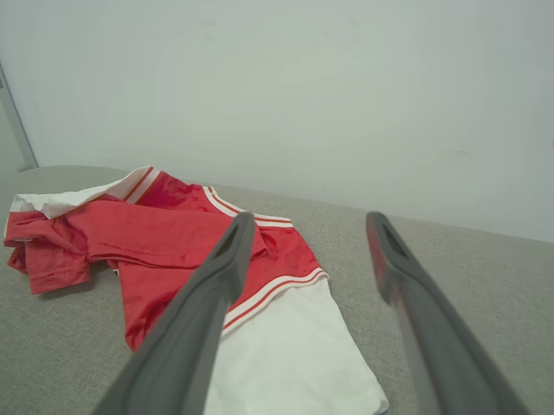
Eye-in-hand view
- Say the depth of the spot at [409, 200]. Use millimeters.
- It's 587 mm away.
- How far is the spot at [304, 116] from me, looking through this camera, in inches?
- Looks like 23.4 in.
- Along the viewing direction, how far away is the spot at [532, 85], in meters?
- Roughly 0.421 m from the viewpoint.
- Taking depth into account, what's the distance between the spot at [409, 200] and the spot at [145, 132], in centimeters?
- Straight line: 68.0 cm.
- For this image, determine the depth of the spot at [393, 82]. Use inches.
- Looks like 19.8 in.
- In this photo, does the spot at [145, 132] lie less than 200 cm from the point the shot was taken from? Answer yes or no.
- yes
